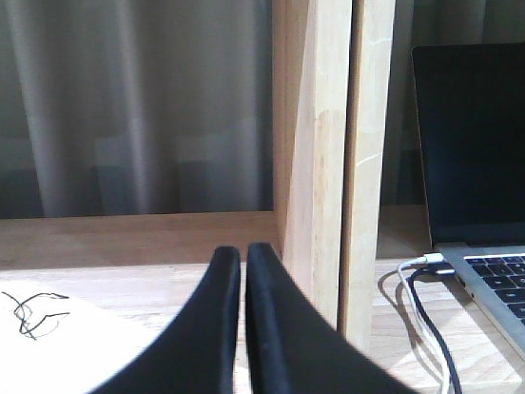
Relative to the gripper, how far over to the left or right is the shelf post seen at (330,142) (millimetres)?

From here, 50 millimetres to the right.

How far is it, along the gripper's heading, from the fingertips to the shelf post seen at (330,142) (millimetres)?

Close to 144 millimetres.

